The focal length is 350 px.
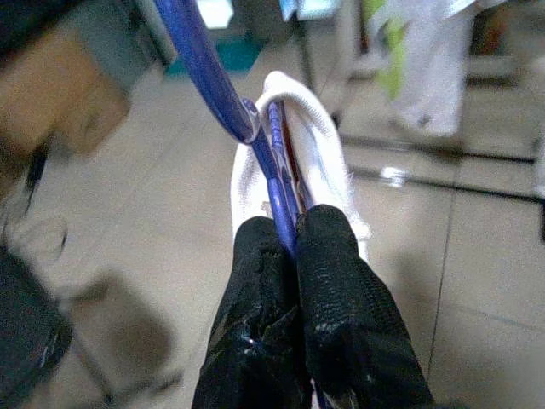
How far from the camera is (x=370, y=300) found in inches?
2.39

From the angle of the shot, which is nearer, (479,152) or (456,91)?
(456,91)

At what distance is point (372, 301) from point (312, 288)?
0.011 m

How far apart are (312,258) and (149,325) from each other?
90.6 cm

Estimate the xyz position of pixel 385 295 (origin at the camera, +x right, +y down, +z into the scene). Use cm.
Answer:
(2.1, 1.8, 6.4)

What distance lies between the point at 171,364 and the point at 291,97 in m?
0.854

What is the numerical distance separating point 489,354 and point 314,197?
3.033 ft

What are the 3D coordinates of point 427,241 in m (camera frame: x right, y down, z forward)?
(0.441, 0.118, 0.989)

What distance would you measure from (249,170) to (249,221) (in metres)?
0.039

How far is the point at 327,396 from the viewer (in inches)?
2.38

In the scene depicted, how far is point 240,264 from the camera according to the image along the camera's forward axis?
76 mm

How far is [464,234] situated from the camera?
1.002 meters

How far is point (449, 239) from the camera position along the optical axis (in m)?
0.994

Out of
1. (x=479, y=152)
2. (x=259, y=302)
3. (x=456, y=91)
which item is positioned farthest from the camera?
(x=479, y=152)

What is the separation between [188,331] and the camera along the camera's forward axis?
857 mm

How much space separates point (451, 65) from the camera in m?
0.590

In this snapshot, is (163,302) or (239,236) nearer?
(239,236)

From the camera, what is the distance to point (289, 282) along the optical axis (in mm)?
71

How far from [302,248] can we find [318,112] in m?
0.075

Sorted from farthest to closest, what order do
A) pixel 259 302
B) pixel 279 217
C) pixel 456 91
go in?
1. pixel 456 91
2. pixel 279 217
3. pixel 259 302

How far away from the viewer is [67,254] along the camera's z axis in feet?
3.196

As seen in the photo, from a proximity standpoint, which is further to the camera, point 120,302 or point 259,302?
point 120,302

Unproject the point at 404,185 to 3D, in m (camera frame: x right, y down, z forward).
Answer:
(0.426, -0.048, 1.124)
